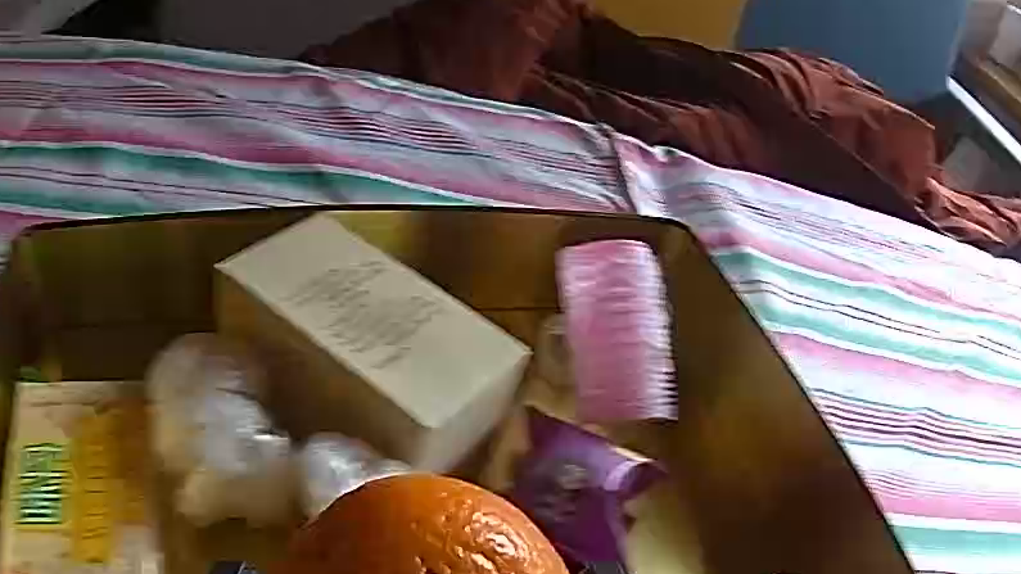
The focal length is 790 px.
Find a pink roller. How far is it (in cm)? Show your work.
Position in the image: (613, 292)
Edge pixels: (605, 240), (631, 421)
Size in the image = sqrt((631 - 605)^2 + (421 - 240)^2) = 183 px
True size: about 6.4 cm
Distance = focal length * true size / size in the image = 790 * 6.4 / 183 = 27.6 cm
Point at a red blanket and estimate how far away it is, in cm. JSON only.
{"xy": [799, 118], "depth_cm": 58.2}
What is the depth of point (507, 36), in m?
0.58
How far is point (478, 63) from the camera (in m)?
0.58
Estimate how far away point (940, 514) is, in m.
0.30
